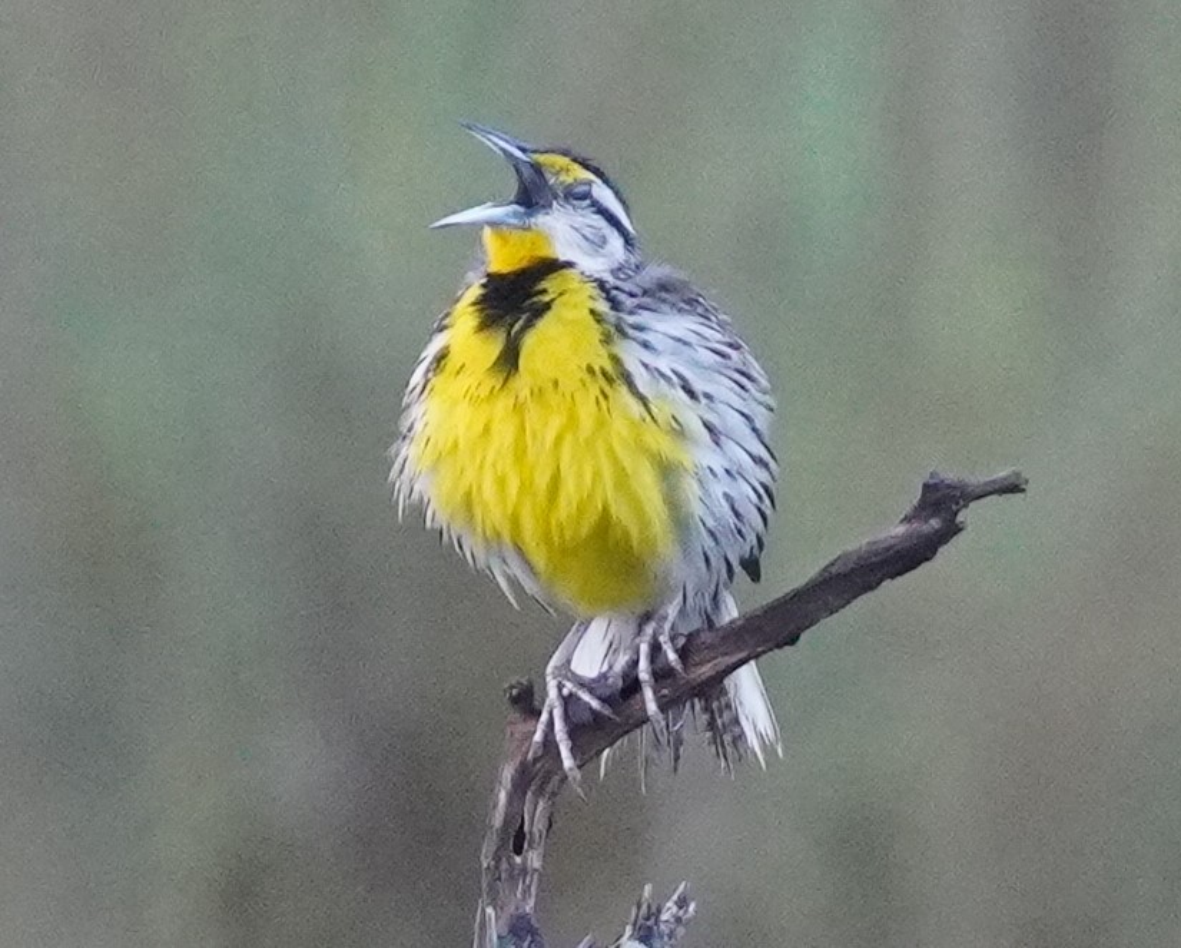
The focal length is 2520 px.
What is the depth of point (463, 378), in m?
0.717
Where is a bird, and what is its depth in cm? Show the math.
Pixel: (596, 444)
Opposite edges: (493, 129), (722, 765)
Size in pixels = √((722 - 493)² + (765 - 129)²) = 676 px
Physical size ≈ 19.5 cm
Depth = focal length × physical size / size in pixels = 2520 × 19.5 / 676 = 72.7 cm
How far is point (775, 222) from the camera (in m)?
0.867
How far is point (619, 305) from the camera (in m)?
0.724
